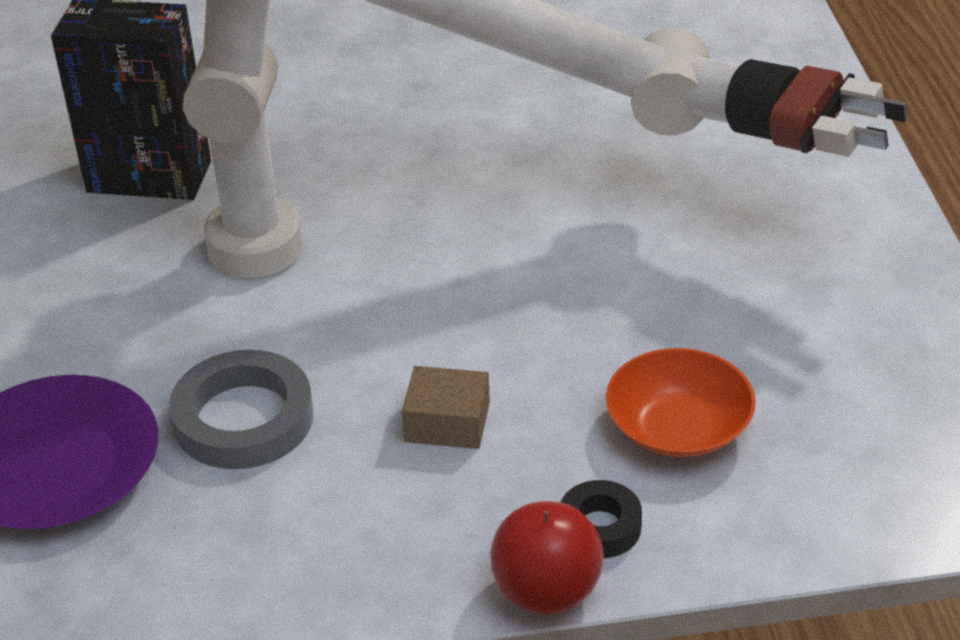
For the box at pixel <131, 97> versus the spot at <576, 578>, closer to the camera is the spot at <576, 578>.
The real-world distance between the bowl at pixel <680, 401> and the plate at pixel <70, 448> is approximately 0.49 meters.
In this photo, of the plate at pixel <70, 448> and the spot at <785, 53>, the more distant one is the spot at <785, 53>.
